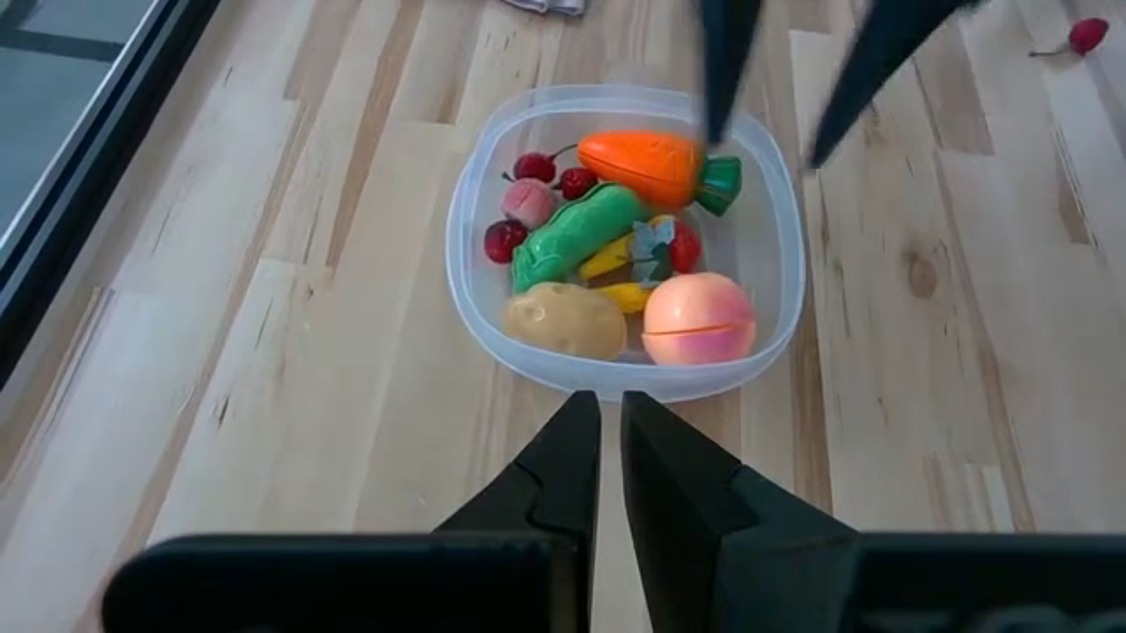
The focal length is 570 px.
Could you tell me the width of the tan potato at [565, 317]? -> 3.2 cm.
Before the grasp: does the peach-coloured ball at [530, 201] fit within a 1 cm grip aperture? -> No.
How wide is the green pepper at [592, 220] from the gripper's point of view? -> 2.9 cm.
How long is the tan potato at [565, 317] please? -> 6.0 cm.
Can you estimate how wide the orange carrot at [651, 160] actually is? -> 4.0 cm.
Check the length of the green pepper at [592, 220]. -> 7.9 cm.
What's the range from the camera to the tan potato at [565, 317]? -> 27.1 cm.
